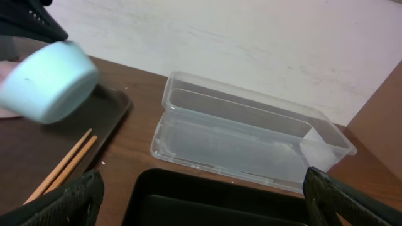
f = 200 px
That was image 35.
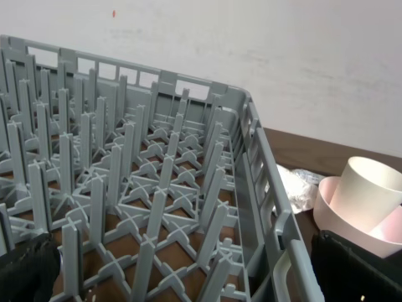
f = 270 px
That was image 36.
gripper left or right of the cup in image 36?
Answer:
left
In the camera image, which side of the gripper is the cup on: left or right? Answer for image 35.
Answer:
left
